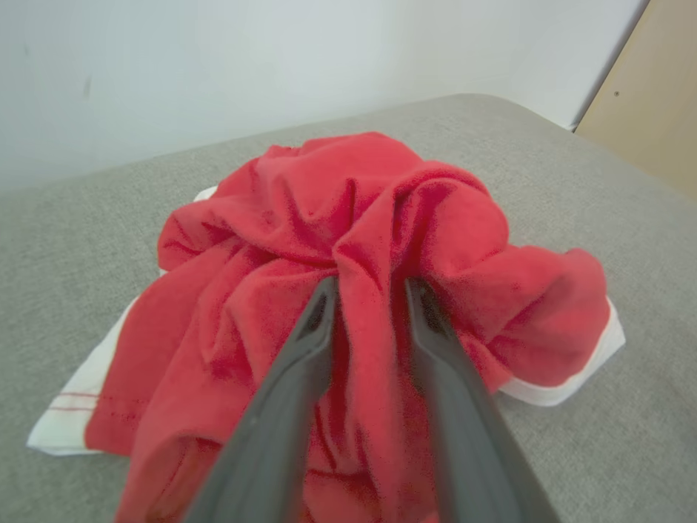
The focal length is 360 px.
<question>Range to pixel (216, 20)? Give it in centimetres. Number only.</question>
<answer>37.0</answer>
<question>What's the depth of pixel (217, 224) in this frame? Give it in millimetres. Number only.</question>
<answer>160</answer>
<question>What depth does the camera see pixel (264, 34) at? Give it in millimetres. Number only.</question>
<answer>407</answer>
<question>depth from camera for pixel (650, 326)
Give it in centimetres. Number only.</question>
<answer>21.6</answer>
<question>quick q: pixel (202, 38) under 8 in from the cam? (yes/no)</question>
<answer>no</answer>
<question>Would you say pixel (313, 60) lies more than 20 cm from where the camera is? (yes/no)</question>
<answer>yes</answer>
